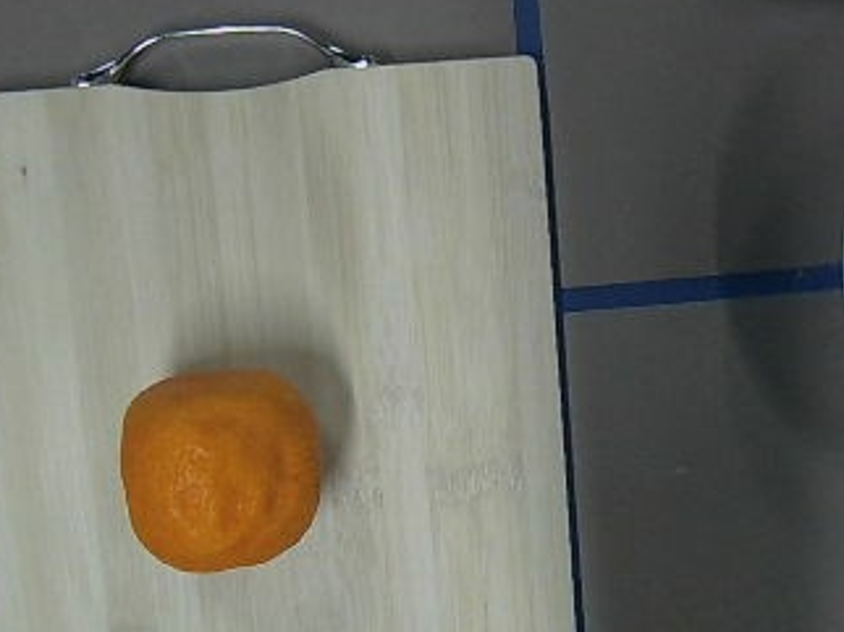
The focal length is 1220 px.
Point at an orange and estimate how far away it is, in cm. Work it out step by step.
Location: (221, 452)
Edges: (121, 470), (321, 470)
Size in pixels = 321 - 121 = 200 px
Actual size ~ 6.9 cm
Distance from the camera = focal length * actual size / size in pixels = 1220 * 6.9 / 200 = 42.1 cm
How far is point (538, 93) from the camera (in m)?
0.467
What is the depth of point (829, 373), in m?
0.493
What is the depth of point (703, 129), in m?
0.476
